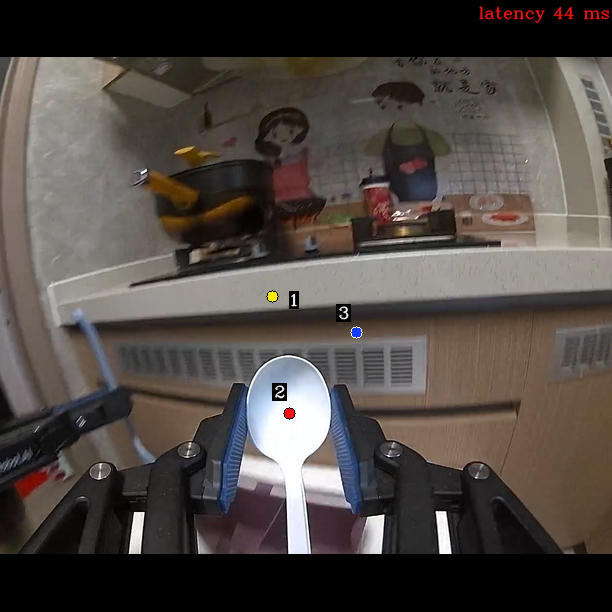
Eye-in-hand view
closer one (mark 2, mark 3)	Mark 2
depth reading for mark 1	37.5 cm
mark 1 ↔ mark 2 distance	26.4 cm
